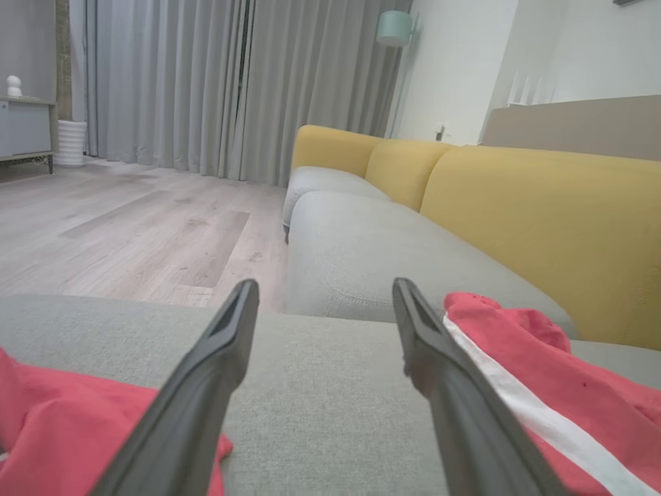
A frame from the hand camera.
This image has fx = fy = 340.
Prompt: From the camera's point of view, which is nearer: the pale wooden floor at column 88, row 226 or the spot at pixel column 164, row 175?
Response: the pale wooden floor at column 88, row 226

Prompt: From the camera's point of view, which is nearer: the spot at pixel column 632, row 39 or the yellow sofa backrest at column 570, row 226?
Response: the yellow sofa backrest at column 570, row 226

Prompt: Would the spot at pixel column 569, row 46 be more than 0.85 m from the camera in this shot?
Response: yep

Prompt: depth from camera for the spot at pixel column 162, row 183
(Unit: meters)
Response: 2.719 m

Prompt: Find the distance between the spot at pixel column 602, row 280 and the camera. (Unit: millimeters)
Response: 692 mm

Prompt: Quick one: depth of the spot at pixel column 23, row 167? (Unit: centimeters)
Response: 236.1 cm

